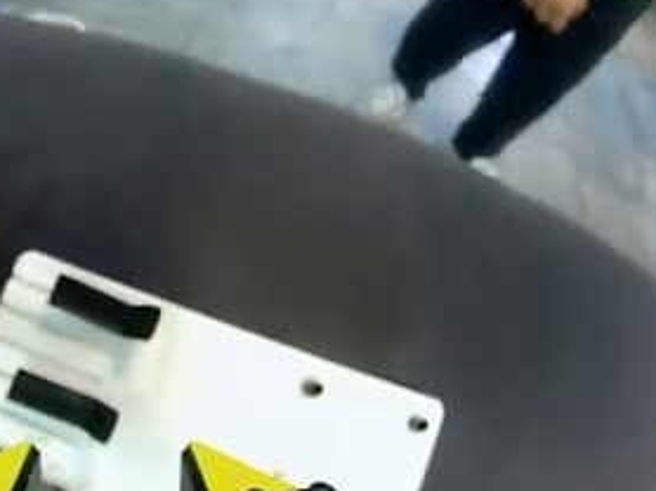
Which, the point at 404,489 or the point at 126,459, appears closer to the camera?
the point at 126,459

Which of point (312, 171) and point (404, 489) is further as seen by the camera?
point (312, 171)

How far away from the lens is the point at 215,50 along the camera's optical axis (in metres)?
1.224

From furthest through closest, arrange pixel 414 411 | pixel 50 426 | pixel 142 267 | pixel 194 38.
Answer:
pixel 194 38
pixel 414 411
pixel 142 267
pixel 50 426

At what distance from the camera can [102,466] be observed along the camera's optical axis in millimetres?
245

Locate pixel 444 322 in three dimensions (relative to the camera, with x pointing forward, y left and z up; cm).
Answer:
(34.7, -8.5, -5.1)

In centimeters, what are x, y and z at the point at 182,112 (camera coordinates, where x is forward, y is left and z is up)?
(33.2, 9.7, 9.4)

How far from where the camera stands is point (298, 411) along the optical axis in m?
0.290

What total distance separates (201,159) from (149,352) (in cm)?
13.3

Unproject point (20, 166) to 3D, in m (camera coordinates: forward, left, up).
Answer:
(0.282, 0.199, 0.056)

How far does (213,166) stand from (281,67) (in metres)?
1.030

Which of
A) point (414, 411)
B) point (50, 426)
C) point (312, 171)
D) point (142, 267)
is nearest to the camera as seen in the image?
point (50, 426)

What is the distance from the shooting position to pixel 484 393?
34.3 cm

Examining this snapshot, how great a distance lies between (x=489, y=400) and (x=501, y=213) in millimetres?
142

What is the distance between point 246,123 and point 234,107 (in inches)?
0.61

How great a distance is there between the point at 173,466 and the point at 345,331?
0.443 feet

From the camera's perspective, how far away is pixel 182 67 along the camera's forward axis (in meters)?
0.344

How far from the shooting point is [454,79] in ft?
4.772

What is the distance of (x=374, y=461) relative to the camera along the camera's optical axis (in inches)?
11.65

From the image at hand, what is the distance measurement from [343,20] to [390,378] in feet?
4.298

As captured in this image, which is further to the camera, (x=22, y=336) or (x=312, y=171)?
(x=312, y=171)

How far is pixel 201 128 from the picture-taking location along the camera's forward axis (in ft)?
1.088

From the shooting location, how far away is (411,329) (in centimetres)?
33.7
